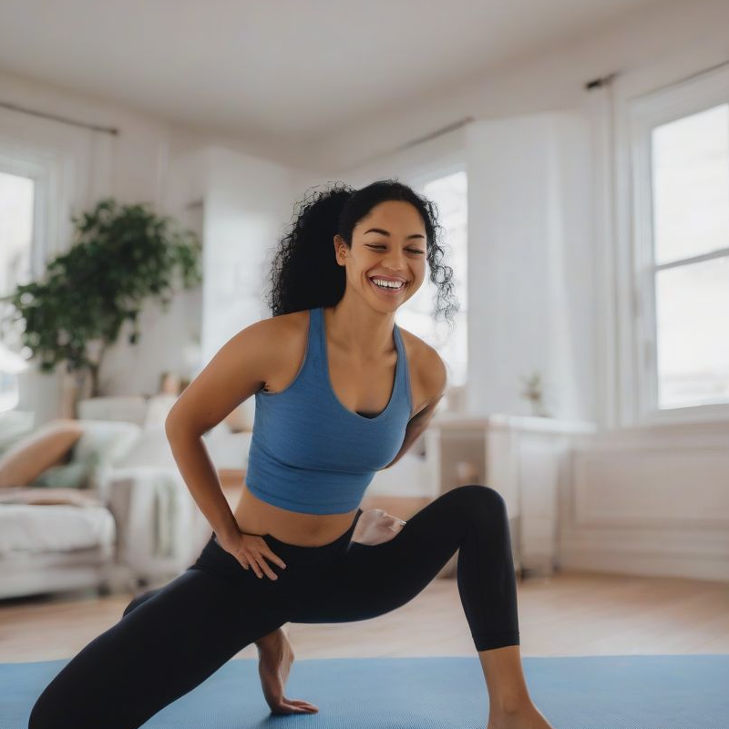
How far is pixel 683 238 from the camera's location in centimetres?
421

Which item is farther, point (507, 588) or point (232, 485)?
point (232, 485)

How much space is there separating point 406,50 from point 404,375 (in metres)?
3.79

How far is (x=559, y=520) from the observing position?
4.37m

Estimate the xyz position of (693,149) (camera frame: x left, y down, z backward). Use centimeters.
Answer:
(-162, -106, -422)

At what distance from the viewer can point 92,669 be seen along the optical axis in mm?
1263

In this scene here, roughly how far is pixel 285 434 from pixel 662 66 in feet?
12.1

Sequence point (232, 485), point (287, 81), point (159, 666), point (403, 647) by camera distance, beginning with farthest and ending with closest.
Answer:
1. point (287, 81)
2. point (232, 485)
3. point (403, 647)
4. point (159, 666)

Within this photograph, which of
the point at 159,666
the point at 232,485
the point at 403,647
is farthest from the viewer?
the point at 232,485

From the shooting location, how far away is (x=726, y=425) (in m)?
3.80

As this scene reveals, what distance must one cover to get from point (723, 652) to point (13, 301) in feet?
12.9

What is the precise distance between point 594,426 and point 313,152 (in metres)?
3.03

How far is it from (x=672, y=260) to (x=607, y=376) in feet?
2.15

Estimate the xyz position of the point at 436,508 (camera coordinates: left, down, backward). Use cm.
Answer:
(-12, 25, -145)

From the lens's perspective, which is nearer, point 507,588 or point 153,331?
point 507,588

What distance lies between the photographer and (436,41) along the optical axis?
15.5ft

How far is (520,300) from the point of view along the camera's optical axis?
14.7 feet

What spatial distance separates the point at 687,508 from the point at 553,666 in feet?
7.04

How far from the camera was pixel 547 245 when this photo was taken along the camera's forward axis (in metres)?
4.41

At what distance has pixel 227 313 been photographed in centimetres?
541

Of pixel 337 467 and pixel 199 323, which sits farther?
pixel 199 323

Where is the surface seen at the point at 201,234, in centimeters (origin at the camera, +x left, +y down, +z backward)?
(104, -83, -540)

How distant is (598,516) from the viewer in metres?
4.18
